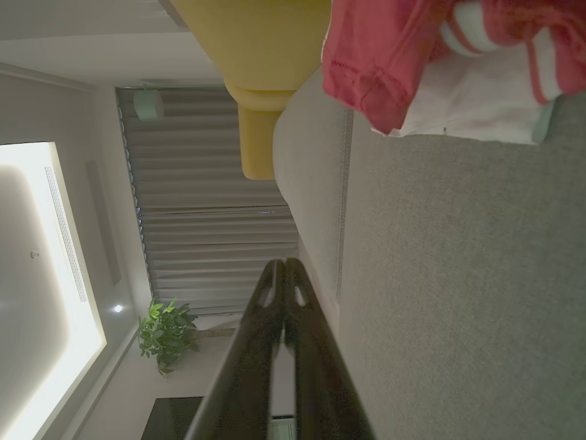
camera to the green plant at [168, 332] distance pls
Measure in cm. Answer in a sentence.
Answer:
The camera is 317 centimetres from the green plant at [168, 332].
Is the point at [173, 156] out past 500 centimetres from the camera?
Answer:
Nope.
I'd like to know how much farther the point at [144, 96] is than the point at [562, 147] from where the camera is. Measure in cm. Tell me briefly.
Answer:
Looks like 279 centimetres.
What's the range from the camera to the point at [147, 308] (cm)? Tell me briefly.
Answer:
Roughly 399 centimetres.
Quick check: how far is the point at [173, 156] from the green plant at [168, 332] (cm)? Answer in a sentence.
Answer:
They're about 203 centimetres apart.
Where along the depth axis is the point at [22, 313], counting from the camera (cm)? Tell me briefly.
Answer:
Somewhere near 233 centimetres.
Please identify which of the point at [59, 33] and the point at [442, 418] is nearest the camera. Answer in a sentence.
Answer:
The nearer one is the point at [442, 418].
